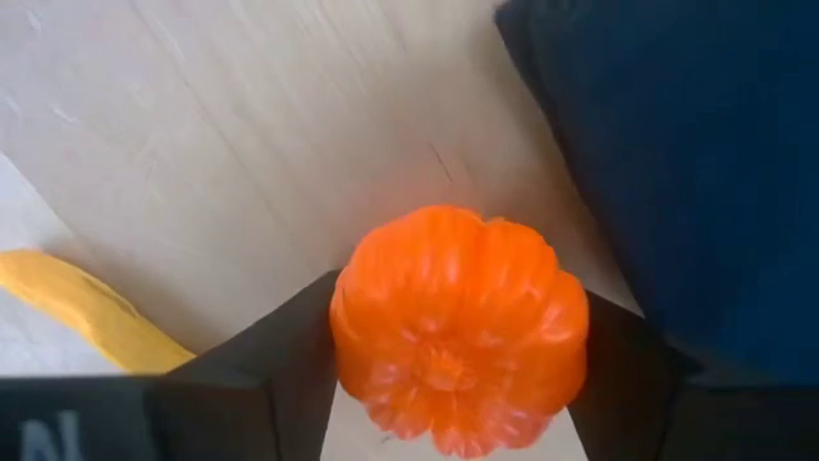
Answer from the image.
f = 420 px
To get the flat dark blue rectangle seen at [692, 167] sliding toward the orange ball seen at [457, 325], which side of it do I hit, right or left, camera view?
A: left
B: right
B
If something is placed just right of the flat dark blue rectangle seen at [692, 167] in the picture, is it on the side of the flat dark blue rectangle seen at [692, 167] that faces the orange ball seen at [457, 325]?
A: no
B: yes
A
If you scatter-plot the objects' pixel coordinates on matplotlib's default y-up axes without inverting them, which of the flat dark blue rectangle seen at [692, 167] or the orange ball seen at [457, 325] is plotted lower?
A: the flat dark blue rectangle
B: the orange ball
A
